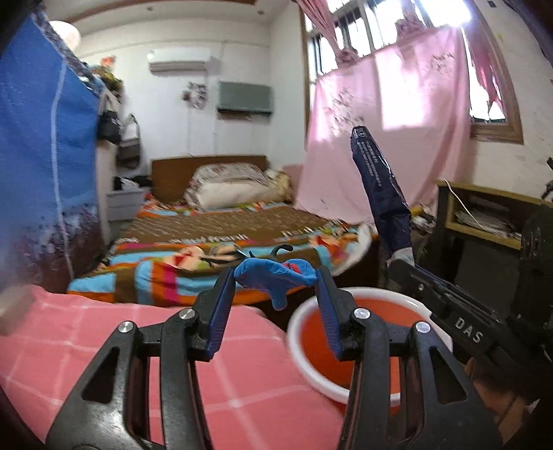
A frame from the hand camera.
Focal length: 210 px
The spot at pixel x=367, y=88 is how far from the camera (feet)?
3.7 ft
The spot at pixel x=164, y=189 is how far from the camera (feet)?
7.0 ft
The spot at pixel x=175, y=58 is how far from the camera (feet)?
5.9 ft
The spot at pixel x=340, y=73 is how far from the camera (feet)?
4.3 ft
